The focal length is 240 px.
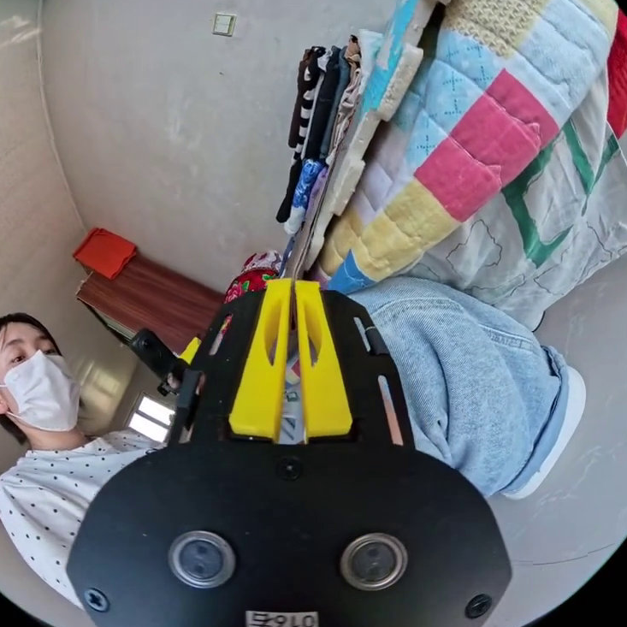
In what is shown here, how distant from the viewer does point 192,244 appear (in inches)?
81.63

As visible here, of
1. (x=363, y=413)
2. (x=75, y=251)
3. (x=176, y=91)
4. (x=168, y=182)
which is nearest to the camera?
(x=363, y=413)

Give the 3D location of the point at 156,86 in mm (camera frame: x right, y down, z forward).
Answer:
(-982, -1424, 865)

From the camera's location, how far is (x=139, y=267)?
230.6 centimetres

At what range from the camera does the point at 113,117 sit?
1.004 meters

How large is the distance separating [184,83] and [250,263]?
1.423m

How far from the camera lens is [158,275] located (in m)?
2.363

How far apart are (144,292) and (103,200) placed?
1.133 m

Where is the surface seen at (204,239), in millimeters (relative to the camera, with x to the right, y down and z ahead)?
(-1003, -665, 1997)

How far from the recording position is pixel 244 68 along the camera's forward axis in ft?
2.686

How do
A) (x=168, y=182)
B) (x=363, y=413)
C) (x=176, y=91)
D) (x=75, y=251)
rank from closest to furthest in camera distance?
1. (x=363, y=413)
2. (x=176, y=91)
3. (x=168, y=182)
4. (x=75, y=251)

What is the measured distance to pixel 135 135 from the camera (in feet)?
3.804

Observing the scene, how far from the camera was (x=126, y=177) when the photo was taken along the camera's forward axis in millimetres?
1488

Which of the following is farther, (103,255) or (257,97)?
(103,255)

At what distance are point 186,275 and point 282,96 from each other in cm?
217.3

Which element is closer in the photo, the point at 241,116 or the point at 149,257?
the point at 241,116

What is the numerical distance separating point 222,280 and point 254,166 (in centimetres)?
139.7

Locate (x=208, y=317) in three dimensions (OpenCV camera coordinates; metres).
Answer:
(-1.085, 0.062, 2.340)

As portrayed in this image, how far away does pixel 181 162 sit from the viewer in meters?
1.355

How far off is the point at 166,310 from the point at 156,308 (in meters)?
0.117

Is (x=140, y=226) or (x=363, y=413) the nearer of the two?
(x=363, y=413)

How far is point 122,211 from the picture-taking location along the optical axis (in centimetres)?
184.2

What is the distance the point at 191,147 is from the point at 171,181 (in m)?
0.396
